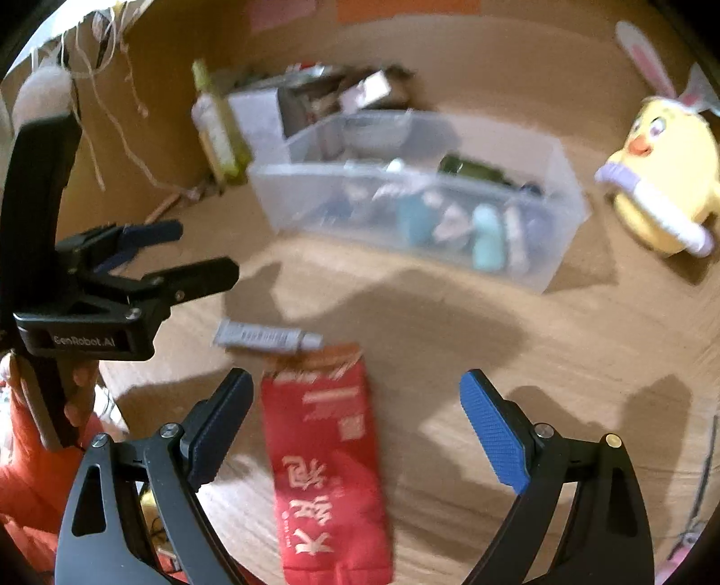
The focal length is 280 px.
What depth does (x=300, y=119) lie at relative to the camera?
31.1cm

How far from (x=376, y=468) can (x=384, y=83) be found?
1.245 ft

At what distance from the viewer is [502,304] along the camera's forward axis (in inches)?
6.76

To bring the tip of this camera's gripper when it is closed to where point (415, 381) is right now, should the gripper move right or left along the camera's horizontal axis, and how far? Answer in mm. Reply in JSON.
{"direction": "right", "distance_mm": 34}

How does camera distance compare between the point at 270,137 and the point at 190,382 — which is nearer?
the point at 190,382

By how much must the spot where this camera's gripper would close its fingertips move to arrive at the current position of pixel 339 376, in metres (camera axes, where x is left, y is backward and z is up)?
(0.009, -0.004, -0.002)

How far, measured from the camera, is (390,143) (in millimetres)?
294

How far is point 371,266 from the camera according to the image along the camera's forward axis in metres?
0.216

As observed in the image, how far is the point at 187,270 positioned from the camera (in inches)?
4.59

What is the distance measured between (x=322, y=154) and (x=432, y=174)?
18.0 cm

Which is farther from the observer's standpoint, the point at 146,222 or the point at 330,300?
the point at 146,222

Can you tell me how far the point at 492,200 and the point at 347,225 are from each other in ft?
0.389

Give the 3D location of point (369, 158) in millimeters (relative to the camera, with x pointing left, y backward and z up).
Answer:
(-19, -326, 181)

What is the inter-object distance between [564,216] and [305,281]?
189 mm

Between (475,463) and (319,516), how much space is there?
81 mm

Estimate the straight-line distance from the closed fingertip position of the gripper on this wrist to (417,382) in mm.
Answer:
42

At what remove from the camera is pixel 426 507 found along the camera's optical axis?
4.09 inches

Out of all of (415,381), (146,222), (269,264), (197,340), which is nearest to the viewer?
(415,381)

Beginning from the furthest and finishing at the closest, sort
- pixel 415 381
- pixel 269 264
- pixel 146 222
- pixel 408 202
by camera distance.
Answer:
1. pixel 146 222
2. pixel 269 264
3. pixel 408 202
4. pixel 415 381

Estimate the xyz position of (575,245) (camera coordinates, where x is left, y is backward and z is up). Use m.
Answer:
(-0.203, -0.192, 0.048)

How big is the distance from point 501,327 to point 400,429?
0.091 m

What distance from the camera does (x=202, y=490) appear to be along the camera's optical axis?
120 mm

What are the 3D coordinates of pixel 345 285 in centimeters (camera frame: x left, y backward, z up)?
(0.7, -20.8, 1.0)

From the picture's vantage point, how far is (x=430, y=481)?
113 mm

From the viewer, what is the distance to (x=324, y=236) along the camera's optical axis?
9.78 inches

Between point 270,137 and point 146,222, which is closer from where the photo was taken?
point 270,137

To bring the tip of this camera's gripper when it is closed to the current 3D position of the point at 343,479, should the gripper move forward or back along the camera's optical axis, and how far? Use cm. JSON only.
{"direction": "back", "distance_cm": 2.1}
